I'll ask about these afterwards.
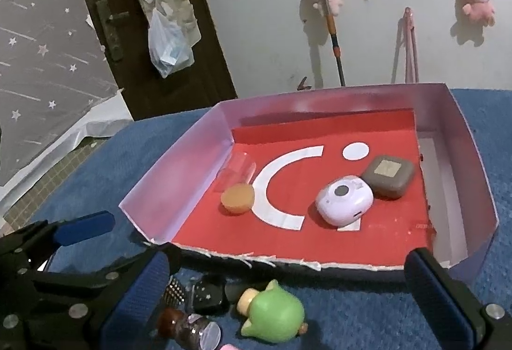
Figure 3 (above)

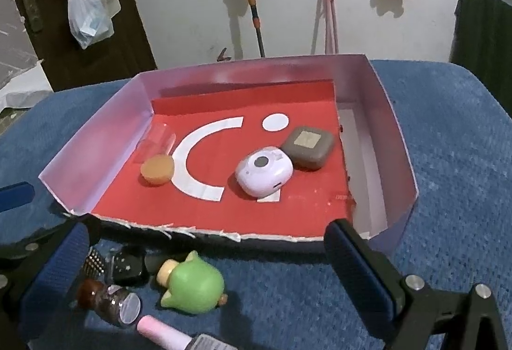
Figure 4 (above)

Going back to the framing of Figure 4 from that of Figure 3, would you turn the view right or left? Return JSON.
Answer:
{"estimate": "right"}
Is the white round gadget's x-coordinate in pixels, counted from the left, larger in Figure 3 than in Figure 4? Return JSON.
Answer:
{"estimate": "yes"}
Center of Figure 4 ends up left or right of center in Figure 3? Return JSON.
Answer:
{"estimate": "right"}
